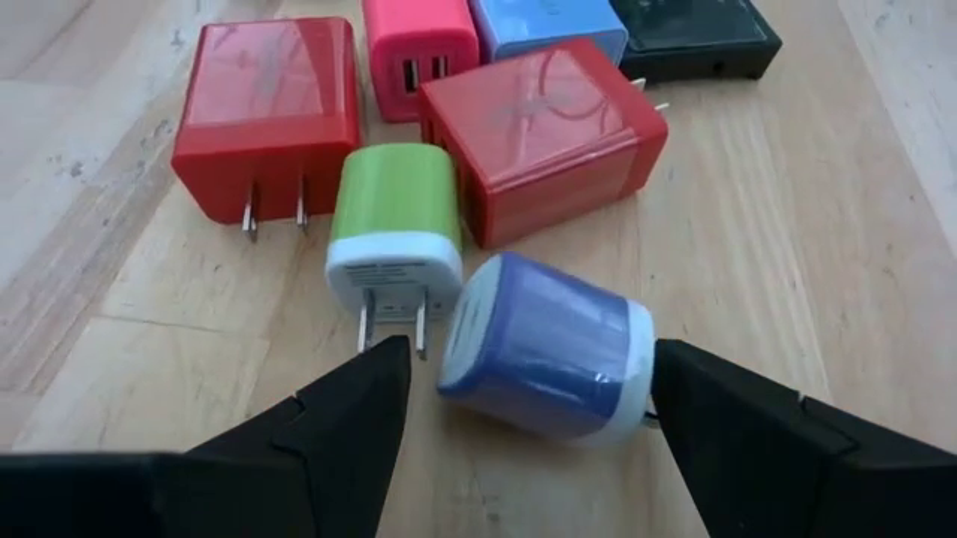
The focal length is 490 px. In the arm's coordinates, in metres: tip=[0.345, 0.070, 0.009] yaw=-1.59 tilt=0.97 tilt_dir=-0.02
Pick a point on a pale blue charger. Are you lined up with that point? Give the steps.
Pale blue charger: pixel (524, 24)
Going straight down, the gripper lands at: (527, 355)
Offset right in the image ≈ 0.002 m
Offset up in the image ≈ 0.103 m
Image right, in the arm's axes = (cos(yaw), sin(yaw)) = (cos(-1.59), sin(-1.59)) = (-0.019, -1.000)
Image up, in the arm's axes = (-sin(yaw), cos(yaw)) = (1.000, -0.019)
Move = offset right · image right + offset up · image up = 0.002 · (-0.019, -1.000) + 0.103 · (1.000, -0.019) = (0.103, -0.004) m
Target = tip + move = (0.345, 0.070) + (0.103, -0.004) = (0.448, 0.066) m
Length of the move = √(0.103² + (-0.004)²) = 0.103 m
Lined up (within 0.02 m)? 0.103 ≥ 0.02, so no
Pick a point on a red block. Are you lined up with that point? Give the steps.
Red block: pixel (546, 126)
Going straight down, the gripper lands at: (527, 355)
Offset right in the image ≈ 0.007 m
Offset up in the image ≈ 0.060 m
Image right, in the arm's axes = (cos(yaw), sin(yaw)) = (cos(-1.59), sin(-1.59)) = (-0.019, -1.000)
Image up, in the arm's axes = (-sin(yaw), cos(yaw)) = (1.000, -0.019)
Move = offset right · image right + offset up · image up = 0.007 · (-0.019, -1.000) + 0.060 · (1.000, -0.019) = (0.060, -0.008) m
Target = tip + move = (0.345, 0.070) + (0.060, -0.008) = (0.405, 0.062) m
Length of the move = √(0.060² + (-0.008)²) = 0.061 m
Lined up (within 0.02 m)? 0.061 ≥ 0.02, so no
